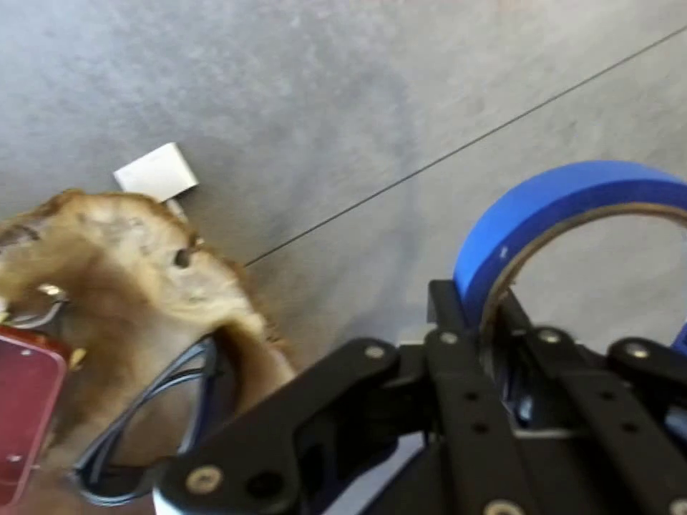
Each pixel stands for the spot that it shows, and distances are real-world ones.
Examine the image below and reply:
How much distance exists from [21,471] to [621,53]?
401 millimetres

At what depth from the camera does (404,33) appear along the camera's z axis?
0.938 feet

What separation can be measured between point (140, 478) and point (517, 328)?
264 millimetres

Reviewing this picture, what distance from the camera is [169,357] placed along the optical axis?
1.029ft

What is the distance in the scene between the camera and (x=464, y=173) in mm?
298

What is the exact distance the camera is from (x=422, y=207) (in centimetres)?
30.3

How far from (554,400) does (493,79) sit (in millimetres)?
228

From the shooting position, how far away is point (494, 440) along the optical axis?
0.084 meters

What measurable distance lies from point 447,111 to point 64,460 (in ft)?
0.982

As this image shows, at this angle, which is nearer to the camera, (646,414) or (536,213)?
(646,414)

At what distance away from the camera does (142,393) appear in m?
0.304

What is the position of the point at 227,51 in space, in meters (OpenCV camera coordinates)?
(-0.063, -0.113, 0.294)

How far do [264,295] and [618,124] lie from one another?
0.744ft

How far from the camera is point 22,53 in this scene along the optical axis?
0.302 m

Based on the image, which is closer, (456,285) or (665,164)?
(456,285)

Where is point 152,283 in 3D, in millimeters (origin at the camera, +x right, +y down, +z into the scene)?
(-100, 14, 285)

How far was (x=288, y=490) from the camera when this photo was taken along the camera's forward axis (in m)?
0.086

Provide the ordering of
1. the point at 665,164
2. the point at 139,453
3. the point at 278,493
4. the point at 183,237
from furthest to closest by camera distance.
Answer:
1. the point at 139,453
2. the point at 665,164
3. the point at 183,237
4. the point at 278,493

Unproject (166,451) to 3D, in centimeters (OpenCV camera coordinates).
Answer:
(-10.8, 12.0, 33.0)

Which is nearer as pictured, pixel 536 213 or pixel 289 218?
pixel 536 213

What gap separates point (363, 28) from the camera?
0.287 m

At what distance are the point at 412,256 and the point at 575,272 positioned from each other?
0.097m

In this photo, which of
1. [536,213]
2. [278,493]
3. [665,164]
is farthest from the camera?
[665,164]
